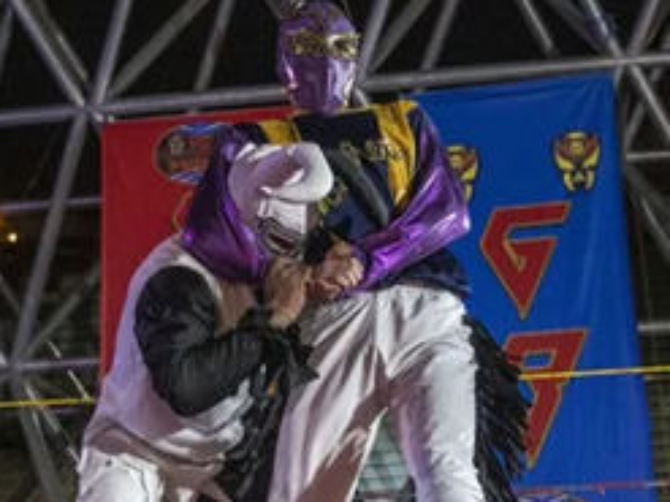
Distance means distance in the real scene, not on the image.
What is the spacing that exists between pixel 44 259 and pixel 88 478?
518cm

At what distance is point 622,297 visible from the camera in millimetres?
5566

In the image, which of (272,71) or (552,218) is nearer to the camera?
(552,218)

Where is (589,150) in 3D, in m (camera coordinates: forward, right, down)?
(5.84, 1.16, -0.45)

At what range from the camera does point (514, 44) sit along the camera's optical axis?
26.6ft

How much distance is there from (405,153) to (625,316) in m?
3.65

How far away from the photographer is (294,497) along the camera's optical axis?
6.57ft

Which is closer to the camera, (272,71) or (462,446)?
(462,446)

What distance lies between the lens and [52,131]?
8530 millimetres

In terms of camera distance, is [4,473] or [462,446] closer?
[462,446]

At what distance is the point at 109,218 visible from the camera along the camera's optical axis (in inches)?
245

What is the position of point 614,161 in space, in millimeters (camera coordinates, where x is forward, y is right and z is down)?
(5797, 1264, -401)

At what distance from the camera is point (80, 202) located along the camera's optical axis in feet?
25.3

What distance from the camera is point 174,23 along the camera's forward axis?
763cm

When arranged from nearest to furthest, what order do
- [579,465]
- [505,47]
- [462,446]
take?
[462,446] → [579,465] → [505,47]

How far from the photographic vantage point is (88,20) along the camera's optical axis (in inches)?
341

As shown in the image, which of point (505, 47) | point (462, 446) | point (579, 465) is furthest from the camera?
point (505, 47)

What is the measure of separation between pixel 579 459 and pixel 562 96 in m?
1.73

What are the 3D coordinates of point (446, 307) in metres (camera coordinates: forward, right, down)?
(1.99, 0.17, 0.09)

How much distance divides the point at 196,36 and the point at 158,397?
22.8ft

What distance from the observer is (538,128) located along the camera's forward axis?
5934mm

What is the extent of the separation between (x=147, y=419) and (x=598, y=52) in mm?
4960

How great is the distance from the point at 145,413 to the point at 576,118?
4.30 metres
